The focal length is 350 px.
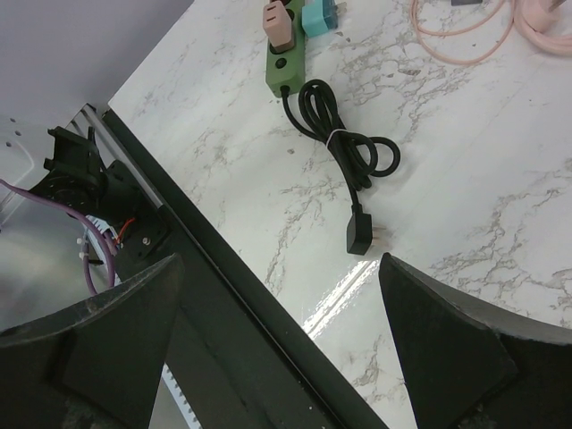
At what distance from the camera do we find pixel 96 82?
0.694 metres

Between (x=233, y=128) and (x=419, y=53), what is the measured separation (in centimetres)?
25.9

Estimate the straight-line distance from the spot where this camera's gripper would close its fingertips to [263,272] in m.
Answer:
0.259

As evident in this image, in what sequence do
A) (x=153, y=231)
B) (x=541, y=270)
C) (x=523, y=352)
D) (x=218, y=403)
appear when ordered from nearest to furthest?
(x=523, y=352), (x=541, y=270), (x=218, y=403), (x=153, y=231)

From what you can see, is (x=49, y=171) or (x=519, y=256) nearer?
(x=519, y=256)

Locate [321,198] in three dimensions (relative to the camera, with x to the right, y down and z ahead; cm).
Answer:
(4.2, -1.9, 40.2)

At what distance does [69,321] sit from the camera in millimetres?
81

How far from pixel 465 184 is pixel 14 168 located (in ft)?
1.526

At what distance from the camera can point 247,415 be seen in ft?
1.148

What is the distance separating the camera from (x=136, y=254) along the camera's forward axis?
19.04 inches

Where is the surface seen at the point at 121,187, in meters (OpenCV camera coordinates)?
(-0.227, -0.039, 0.487)

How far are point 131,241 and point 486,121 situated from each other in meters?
0.464

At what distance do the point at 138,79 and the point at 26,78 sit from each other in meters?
0.191

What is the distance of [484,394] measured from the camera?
0.072 metres

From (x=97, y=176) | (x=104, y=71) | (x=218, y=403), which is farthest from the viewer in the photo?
(x=104, y=71)

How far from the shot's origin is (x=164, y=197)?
1.711 ft

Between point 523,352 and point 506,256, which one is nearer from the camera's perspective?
point 523,352

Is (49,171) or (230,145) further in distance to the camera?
(230,145)

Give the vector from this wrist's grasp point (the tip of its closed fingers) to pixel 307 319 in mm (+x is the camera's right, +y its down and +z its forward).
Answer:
(26, 87, 213)

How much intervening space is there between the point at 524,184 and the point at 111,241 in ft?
1.747

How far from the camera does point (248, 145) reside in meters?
0.478

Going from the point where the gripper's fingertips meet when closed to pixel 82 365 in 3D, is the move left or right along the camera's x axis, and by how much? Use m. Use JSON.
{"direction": "left", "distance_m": 0.043}

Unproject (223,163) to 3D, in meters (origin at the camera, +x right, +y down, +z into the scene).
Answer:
(-0.084, -0.073, 0.487)

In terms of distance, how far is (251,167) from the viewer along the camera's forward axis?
0.462 meters

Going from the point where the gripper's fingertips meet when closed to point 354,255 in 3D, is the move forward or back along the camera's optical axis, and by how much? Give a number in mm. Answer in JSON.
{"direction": "forward", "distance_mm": 215}

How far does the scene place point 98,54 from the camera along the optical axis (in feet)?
2.184

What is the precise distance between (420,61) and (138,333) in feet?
1.390
